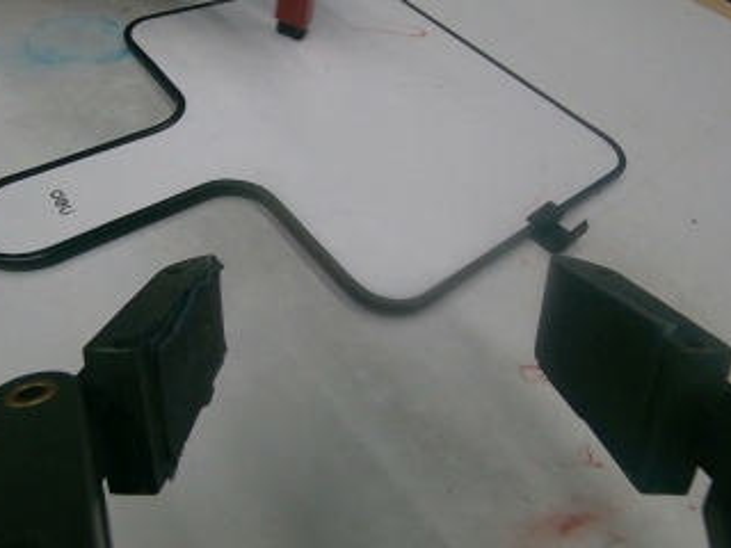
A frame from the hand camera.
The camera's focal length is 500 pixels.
distance camera to the point at column 316, row 204: 18.4 centimeters
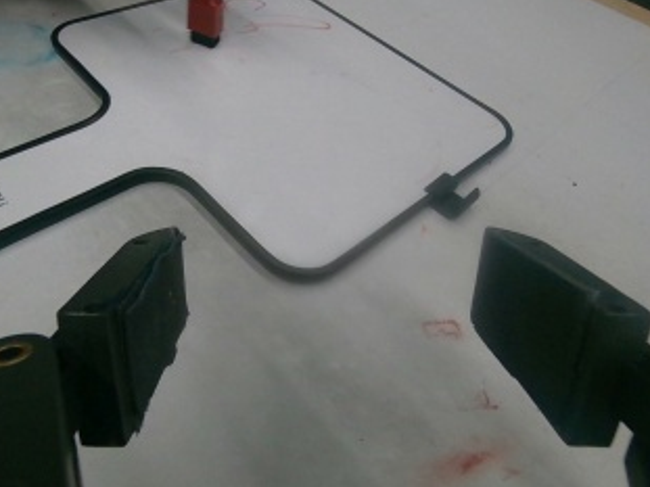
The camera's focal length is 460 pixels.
distance camera to the point at column 245, row 285: 16.0 centimeters
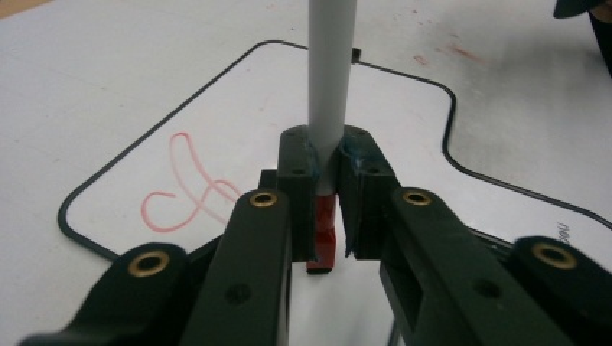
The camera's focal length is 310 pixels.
distance camera to the point at column 445, row 274: 5.4 centimeters
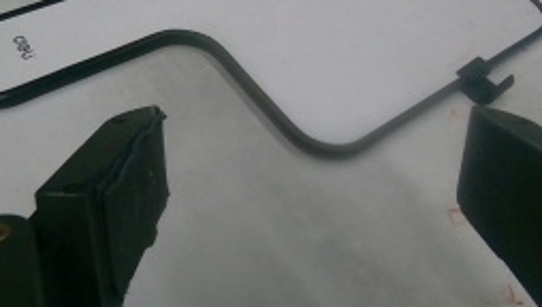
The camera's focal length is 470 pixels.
distance camera to the point at column 190, row 28: 18.5 centimeters
